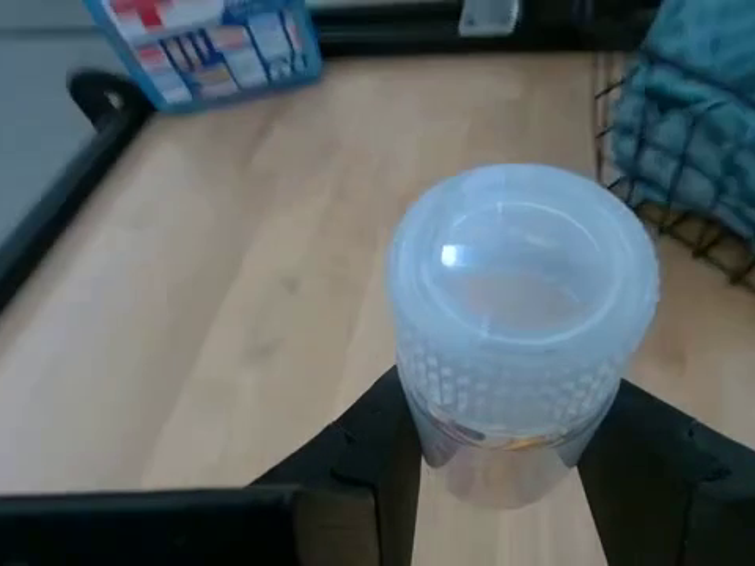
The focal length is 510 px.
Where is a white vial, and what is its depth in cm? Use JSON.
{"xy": [521, 321], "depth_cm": 5.9}
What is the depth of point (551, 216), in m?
0.065
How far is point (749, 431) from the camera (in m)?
0.249
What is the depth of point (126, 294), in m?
0.349
